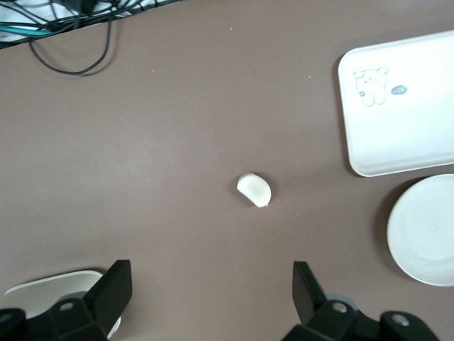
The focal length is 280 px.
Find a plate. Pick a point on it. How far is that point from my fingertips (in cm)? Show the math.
Where the fingertips would meet: at (211, 277), depth ≈ 16.4 cm
Plate: at (421, 218), depth ≈ 49.5 cm
Ahead = object depth − fingertip depth = 49.5 − 16.4 = 33.1 cm
Right of the fingertips ≈ 36.0 cm
Down from the fingertips ≈ 1.9 cm
Distance = √(ahead² + right² + down²) = √(33.1² + 36.0² + 1.9²) = 48.9 cm
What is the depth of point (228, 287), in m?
0.523
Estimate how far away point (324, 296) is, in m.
0.117
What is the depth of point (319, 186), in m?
0.499
